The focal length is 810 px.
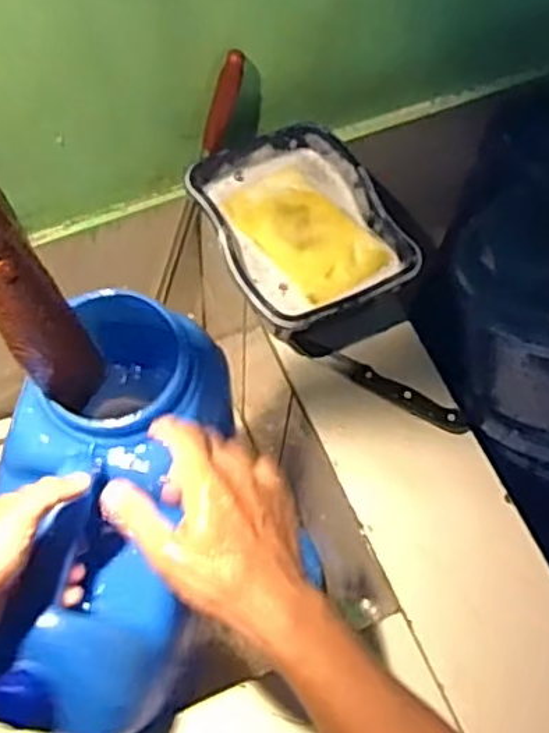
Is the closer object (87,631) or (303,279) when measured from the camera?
(87,631)

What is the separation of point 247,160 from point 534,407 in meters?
0.36

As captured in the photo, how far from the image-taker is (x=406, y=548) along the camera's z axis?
0.70m

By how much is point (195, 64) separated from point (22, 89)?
16.0 centimetres

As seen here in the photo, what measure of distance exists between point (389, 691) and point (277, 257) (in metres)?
0.42

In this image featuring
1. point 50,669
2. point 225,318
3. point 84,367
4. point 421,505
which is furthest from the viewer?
point 225,318

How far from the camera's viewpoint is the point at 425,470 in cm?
72.6

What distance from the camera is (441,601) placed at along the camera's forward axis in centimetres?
69.0

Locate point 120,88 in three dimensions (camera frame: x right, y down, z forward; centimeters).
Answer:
(-14.1, -25.4, 72.3)

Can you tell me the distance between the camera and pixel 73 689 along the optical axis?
557 mm

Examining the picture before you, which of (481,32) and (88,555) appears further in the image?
(481,32)

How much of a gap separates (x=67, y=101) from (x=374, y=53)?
31.9 centimetres

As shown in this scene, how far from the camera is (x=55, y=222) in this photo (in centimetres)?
82.7

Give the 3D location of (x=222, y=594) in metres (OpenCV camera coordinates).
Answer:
(-0.030, 0.130, 0.463)

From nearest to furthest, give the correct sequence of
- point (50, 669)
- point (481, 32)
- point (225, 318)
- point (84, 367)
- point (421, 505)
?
point (50, 669) → point (84, 367) → point (421, 505) → point (481, 32) → point (225, 318)

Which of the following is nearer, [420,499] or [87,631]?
[87,631]

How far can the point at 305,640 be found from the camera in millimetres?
453

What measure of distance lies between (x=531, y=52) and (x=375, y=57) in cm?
22.4

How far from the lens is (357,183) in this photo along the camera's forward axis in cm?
78.1

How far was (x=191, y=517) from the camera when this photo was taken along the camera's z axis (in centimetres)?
48.5

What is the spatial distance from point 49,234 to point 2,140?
0.15m

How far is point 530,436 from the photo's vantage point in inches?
27.65

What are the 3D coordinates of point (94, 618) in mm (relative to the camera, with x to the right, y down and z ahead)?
(-128, 178, 573)
